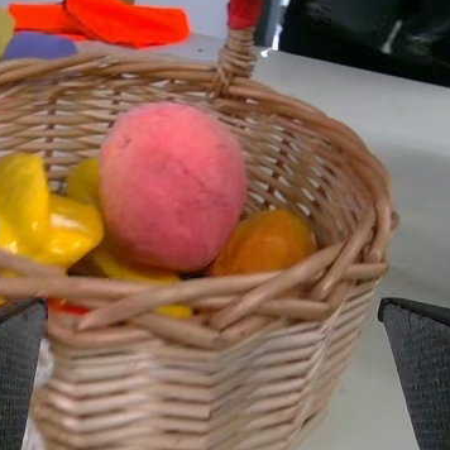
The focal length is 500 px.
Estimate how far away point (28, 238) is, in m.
0.18
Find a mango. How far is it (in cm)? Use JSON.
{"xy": [267, 240], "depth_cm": 21.4}
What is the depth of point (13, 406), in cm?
8.5
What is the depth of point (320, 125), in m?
0.23
